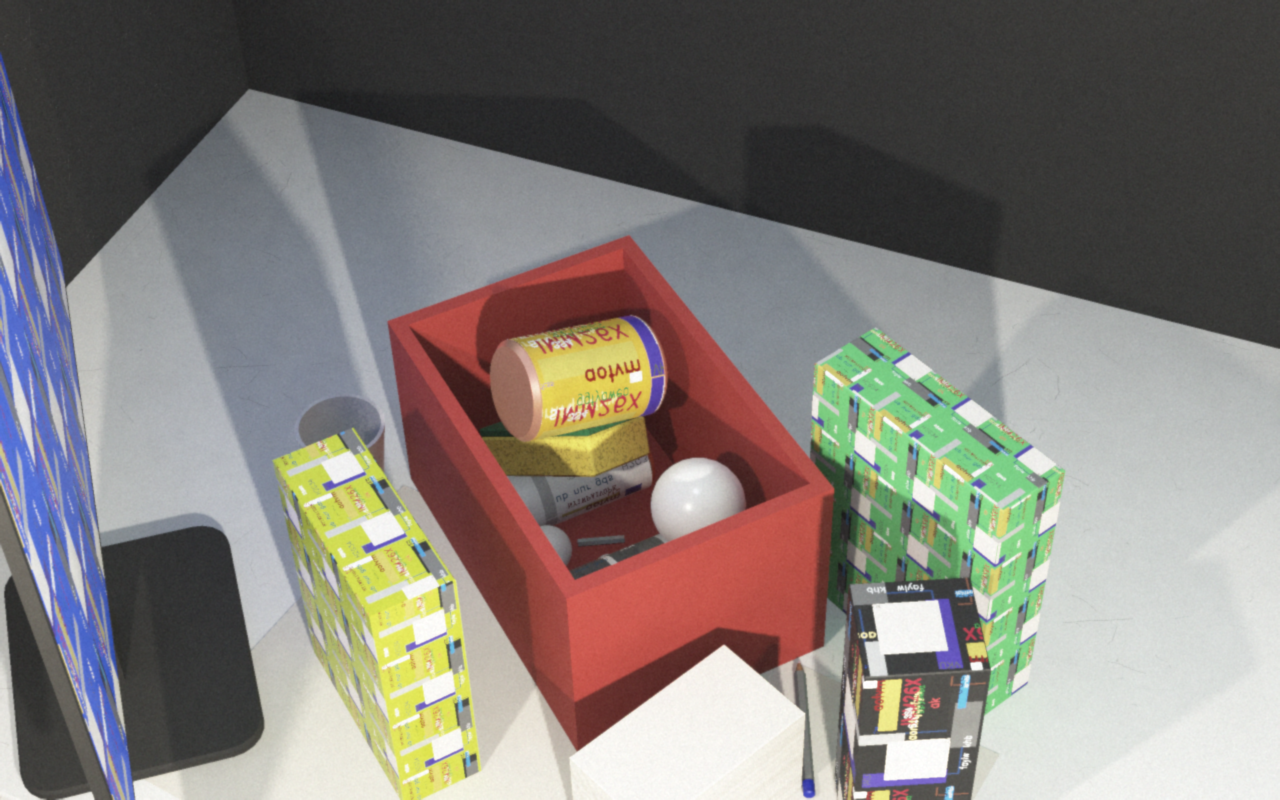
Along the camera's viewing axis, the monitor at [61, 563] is 3.7 feet out.
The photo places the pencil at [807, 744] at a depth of 4.7 feet.
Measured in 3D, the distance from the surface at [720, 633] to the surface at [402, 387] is 1.0 feet.
